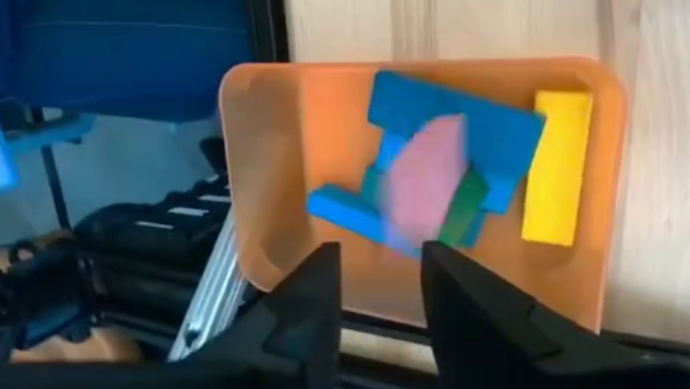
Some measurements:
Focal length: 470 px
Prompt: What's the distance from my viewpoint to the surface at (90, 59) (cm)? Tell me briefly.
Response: Somewhere near 68.5 centimetres.

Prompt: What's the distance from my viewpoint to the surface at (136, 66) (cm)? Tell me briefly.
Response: 69.2 centimetres.

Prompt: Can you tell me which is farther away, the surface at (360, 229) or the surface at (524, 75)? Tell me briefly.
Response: Farther: the surface at (360, 229)

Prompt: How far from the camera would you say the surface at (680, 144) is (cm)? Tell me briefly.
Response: 21.6 centimetres from the camera.

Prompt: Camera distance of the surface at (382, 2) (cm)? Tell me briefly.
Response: Looks like 25.7 centimetres.

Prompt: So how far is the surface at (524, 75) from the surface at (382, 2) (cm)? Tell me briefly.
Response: Around 8.6 centimetres.

